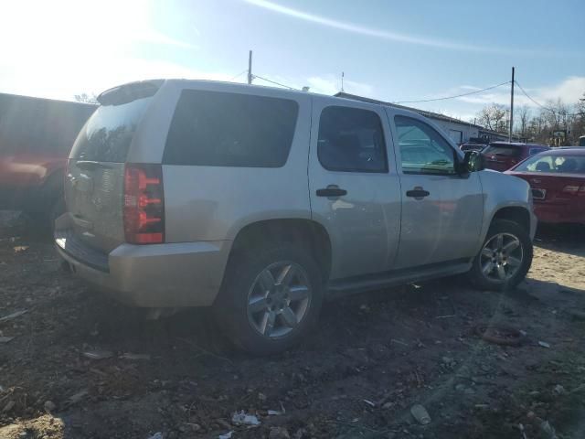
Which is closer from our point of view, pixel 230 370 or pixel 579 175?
pixel 230 370

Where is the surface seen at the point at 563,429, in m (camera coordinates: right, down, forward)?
(1.62, 1.26, 2.93)

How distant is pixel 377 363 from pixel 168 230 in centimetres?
189

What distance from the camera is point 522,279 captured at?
5758mm

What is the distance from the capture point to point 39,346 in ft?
12.1

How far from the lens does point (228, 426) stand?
283cm

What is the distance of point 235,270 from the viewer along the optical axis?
137 inches

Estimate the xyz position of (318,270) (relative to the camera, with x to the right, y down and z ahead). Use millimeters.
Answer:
(206, 401, 3867)

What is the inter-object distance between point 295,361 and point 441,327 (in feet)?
5.26

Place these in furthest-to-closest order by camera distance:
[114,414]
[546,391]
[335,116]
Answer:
[335,116] → [546,391] → [114,414]

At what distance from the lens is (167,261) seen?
3.14 m

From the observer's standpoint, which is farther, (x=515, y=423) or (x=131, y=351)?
(x=131, y=351)

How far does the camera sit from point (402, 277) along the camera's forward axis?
4.53m

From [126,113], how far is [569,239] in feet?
28.5

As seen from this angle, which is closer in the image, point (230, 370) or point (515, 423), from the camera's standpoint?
point (515, 423)

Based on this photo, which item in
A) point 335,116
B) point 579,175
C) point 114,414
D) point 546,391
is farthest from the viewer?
point 579,175

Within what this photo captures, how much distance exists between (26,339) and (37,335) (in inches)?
3.6

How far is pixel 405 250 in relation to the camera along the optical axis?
14.6ft

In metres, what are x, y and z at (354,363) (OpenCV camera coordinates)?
(0.47, 1.10, 3.73)

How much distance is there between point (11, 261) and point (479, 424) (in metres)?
5.43

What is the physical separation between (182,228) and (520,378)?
266cm

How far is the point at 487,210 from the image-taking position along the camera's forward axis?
5234mm

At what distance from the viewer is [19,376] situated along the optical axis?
10.7 ft
